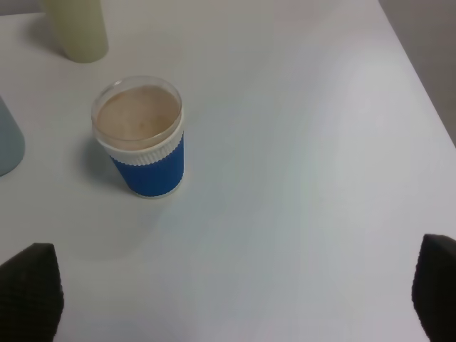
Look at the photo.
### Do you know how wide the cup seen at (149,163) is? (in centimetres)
Looks like 6.8 cm.

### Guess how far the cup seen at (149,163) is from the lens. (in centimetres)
Its depth is about 34.5 cm.

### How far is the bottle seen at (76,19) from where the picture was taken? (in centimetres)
Estimated at 46.6 cm.

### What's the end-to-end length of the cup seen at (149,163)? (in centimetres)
My estimate is 10.6 cm.

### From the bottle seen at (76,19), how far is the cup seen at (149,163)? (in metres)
Best guess: 0.222 m.

